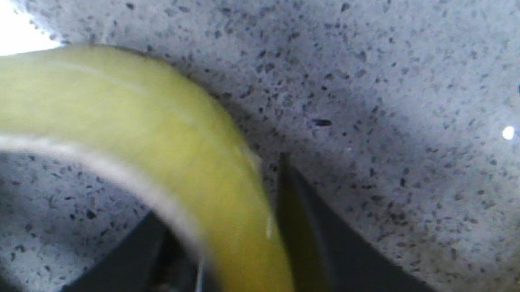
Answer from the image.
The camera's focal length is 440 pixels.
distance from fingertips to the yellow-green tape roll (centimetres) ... 5
